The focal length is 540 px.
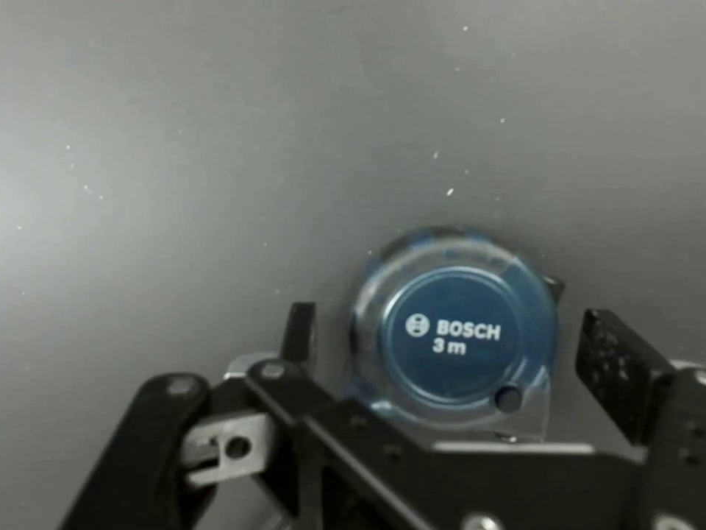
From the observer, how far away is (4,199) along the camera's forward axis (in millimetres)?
189

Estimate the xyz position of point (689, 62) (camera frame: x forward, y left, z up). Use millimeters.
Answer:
(175, -108, 65)

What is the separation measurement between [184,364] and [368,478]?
128 millimetres

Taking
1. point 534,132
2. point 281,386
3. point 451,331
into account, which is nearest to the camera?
point 281,386

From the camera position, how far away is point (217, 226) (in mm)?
187

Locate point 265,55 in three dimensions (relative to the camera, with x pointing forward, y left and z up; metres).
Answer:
(0.180, 0.029, 0.070)

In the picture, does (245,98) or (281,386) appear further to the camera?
(245,98)

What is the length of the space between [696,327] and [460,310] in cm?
9.2

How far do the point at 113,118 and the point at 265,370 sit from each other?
0.385ft

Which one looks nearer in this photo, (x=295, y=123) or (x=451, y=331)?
(x=451, y=331)

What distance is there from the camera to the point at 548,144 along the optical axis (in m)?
0.179

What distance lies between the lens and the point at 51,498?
0.200 metres

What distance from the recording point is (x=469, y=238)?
155mm

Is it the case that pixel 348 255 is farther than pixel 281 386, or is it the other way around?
pixel 348 255

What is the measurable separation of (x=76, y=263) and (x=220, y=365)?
0.062 metres

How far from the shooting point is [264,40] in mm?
179

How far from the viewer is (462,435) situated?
0.187m

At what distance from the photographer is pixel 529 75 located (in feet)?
0.581

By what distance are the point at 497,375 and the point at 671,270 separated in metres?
0.077

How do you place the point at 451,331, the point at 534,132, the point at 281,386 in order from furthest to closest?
1. the point at 534,132
2. the point at 451,331
3. the point at 281,386

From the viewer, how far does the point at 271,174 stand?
0.604 feet

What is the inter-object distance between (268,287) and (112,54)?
0.310 ft

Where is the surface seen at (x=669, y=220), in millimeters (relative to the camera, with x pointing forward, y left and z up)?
(180, -105, 15)
